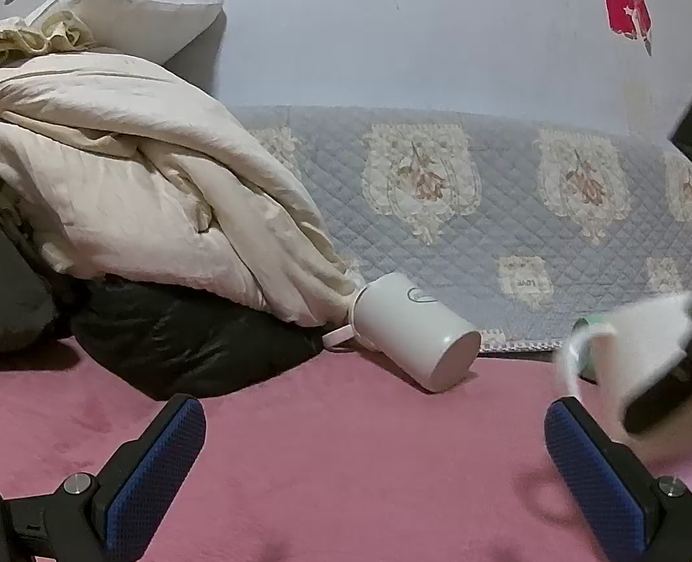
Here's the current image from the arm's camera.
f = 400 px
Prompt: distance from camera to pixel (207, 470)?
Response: Somewhere near 216 millimetres.

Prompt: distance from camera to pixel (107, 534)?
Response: Somewhere near 58 millimetres.

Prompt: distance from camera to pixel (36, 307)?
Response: Somewhere near 284 millimetres.

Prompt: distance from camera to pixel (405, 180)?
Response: Somewhere near 615 millimetres.

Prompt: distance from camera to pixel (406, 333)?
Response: Somewhere near 366 millimetres.

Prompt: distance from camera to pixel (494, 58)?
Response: Somewhere near 649 millimetres.

